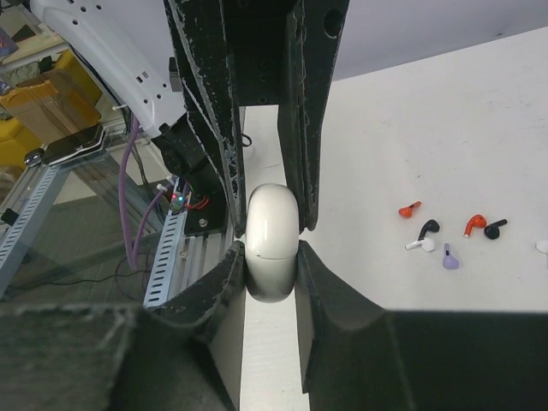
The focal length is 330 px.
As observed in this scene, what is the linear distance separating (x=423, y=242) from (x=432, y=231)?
0.02m

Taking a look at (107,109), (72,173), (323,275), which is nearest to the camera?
(323,275)

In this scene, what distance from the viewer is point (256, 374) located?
0.36 meters

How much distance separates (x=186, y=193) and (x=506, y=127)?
510 mm

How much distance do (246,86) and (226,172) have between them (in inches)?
2.50

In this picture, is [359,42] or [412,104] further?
[359,42]

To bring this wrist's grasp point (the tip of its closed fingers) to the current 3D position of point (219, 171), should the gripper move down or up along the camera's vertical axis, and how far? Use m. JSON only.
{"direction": "up", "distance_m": 0.035}

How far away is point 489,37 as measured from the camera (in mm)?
682

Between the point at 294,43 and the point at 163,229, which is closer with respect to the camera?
the point at 294,43

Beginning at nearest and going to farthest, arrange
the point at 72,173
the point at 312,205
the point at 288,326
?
the point at 312,205 → the point at 288,326 → the point at 72,173

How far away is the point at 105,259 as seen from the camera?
30.23 inches

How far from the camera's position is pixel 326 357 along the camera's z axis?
0.07m

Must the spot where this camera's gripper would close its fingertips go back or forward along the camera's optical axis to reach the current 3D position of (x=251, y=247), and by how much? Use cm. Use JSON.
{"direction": "back", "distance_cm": 2.8}

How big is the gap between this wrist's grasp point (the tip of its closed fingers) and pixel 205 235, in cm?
38.2

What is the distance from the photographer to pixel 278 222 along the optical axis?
121mm

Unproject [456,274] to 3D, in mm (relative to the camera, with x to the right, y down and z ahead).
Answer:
(200, 73, 364)

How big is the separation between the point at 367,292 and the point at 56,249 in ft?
2.37

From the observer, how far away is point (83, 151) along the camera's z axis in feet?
2.46

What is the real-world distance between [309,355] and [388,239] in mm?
351

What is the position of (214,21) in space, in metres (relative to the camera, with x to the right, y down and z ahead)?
(-0.021, -0.064, 0.114)

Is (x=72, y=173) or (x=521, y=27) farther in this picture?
(x=72, y=173)

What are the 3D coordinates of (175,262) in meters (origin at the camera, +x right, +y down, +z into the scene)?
(-0.150, 0.082, 0.501)

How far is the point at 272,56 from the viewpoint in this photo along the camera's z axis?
15.8cm

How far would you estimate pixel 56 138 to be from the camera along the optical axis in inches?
32.25

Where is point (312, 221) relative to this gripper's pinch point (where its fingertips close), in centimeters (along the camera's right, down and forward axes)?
(1.7, -1.2, -0.9)

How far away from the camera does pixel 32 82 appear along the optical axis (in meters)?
0.75

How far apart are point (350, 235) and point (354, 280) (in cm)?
6.5
